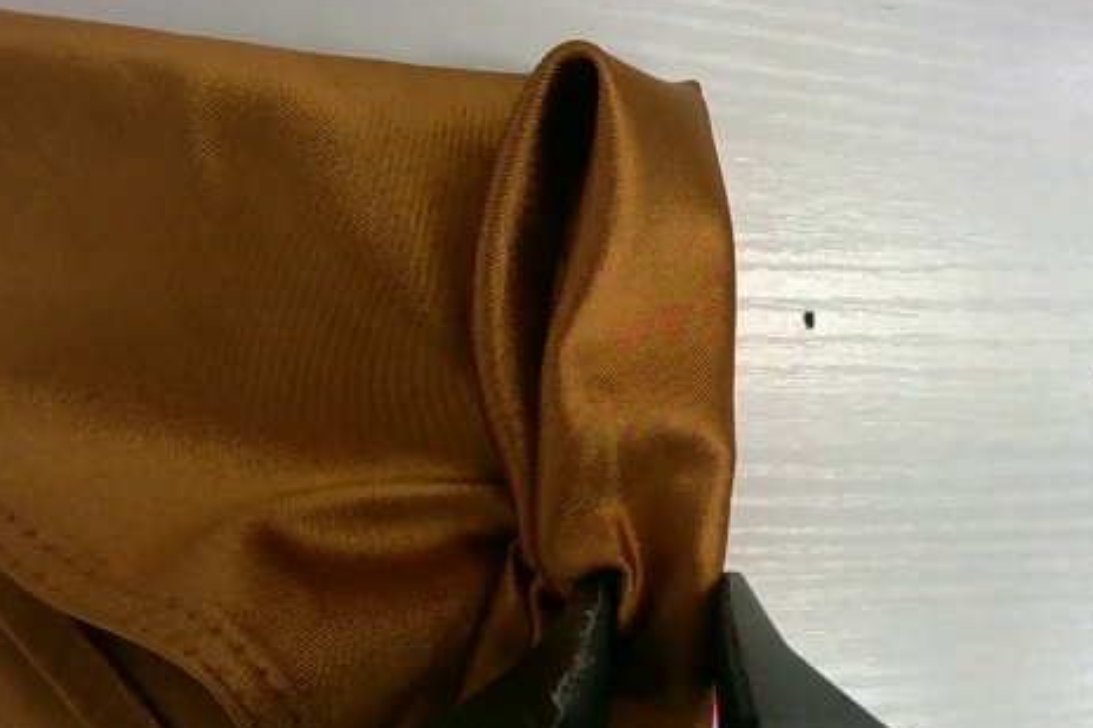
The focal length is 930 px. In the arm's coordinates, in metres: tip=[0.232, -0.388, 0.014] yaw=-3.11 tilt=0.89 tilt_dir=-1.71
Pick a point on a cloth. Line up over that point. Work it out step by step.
Cloth: at (307, 359)
Where the gripper would land: (657, 598)
Offset right in the image ≈ -0.053 m
Offset up in the image ≈ 0.038 m
Image right, in the arm's axes = (cos(yaw), sin(yaw)) = (cos(-3.11), sin(-3.11)) = (-1.000, -0.032)
Image up, in the arm's axes = (-sin(yaw), cos(yaw)) = (0.032, -1.000)
Move = offset right × image right + offset up × image up = -0.053 × (-1.000, -0.032) + 0.038 × (0.032, -1.000) = (0.054, -0.036) m
New position = tip + move = (0.232, -0.388) + (0.054, -0.036) = (0.286, -0.424) m
Length of the move = √(0.054² + (-0.036)²) = 0.065 m
Lined up to begin with (within 0.02 m)? 0.065 ≥ 0.02, so no
